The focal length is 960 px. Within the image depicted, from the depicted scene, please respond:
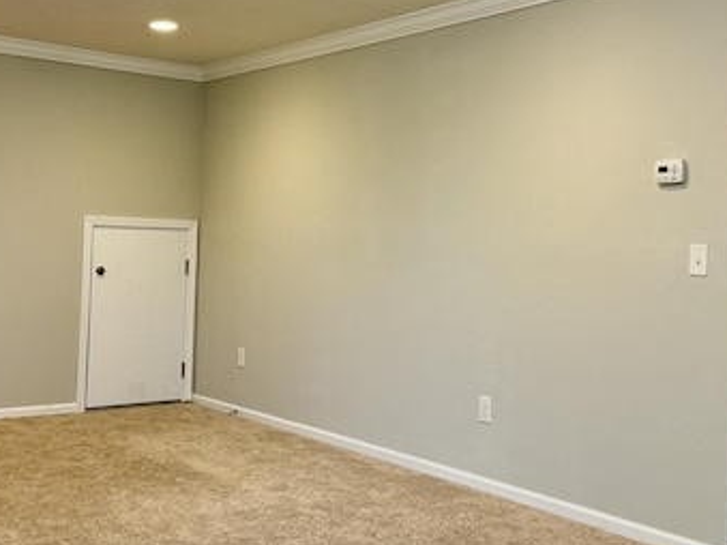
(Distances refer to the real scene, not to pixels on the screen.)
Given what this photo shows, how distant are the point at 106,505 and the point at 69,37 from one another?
9.84 feet

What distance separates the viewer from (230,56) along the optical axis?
6.25 m

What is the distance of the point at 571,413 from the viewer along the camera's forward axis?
417cm

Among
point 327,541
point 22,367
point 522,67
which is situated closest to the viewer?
point 327,541

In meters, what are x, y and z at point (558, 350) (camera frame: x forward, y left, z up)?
(4.21, -0.85, -0.34)

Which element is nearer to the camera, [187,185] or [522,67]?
[522,67]

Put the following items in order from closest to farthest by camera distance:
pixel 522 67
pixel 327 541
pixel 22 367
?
pixel 327 541 < pixel 522 67 < pixel 22 367

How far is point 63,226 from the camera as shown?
6.14 meters

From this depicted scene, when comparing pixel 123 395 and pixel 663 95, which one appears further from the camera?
pixel 123 395

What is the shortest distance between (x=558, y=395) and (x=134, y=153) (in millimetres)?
3523

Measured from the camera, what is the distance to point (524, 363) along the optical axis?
4373 millimetres

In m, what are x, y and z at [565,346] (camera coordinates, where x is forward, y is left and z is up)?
(4.18, -0.87, -0.32)

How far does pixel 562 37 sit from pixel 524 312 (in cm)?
124

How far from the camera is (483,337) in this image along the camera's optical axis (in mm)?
4585

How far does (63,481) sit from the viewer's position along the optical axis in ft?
14.7

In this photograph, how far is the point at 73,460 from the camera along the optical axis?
16.1 feet

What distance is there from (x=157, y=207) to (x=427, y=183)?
240cm

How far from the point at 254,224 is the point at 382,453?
1.87m

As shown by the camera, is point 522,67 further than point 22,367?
No

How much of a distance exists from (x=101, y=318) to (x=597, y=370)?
3.54 m

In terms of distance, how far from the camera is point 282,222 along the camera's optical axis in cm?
598

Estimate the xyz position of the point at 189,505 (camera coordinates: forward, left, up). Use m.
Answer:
(4.16, 0.74, -0.99)

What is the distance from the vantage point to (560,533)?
12.9ft
